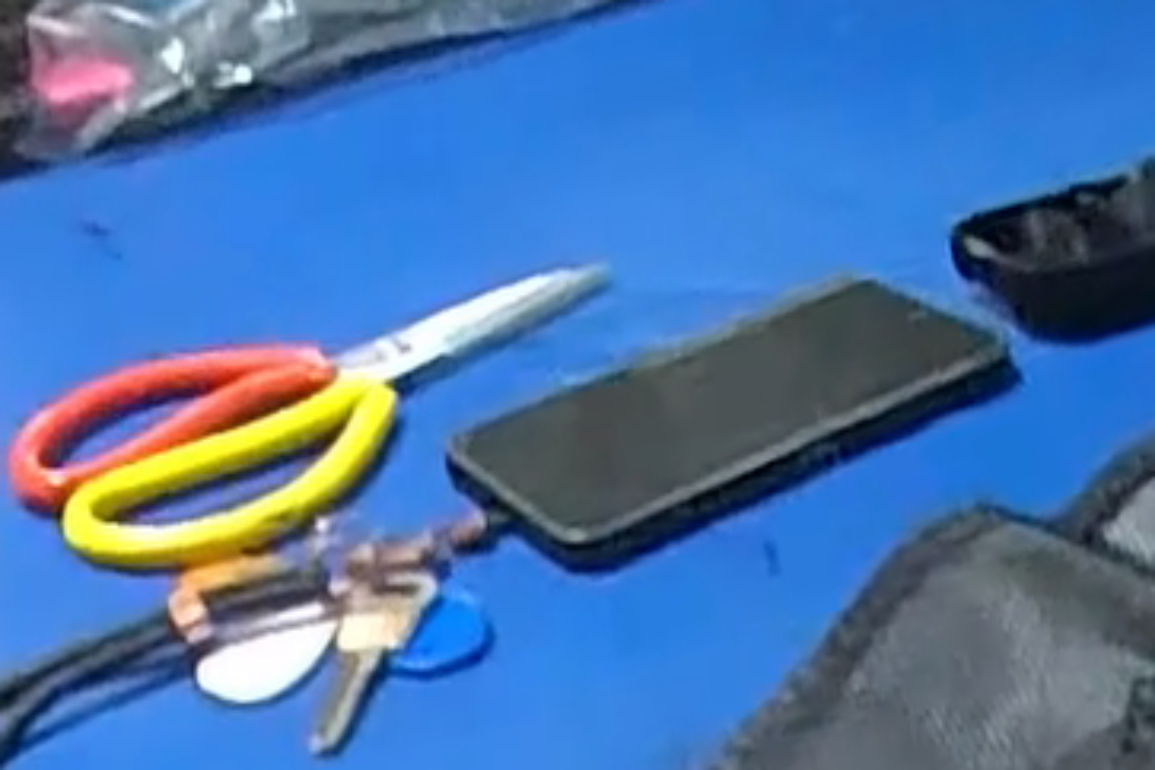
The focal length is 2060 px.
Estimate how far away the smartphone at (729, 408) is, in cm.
61.7
